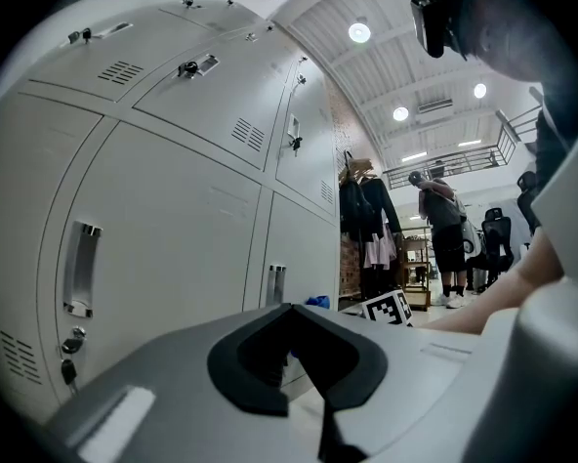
Query: How much distance separates the camera from point (x=204, y=169)?
Result: 201 mm
Query: Compute the depth of point (x=358, y=132) in camera coordinates.
Result: 3211 mm
Query: Along the viewing direction, how far away is point (x=234, y=147)?
Result: 244 mm
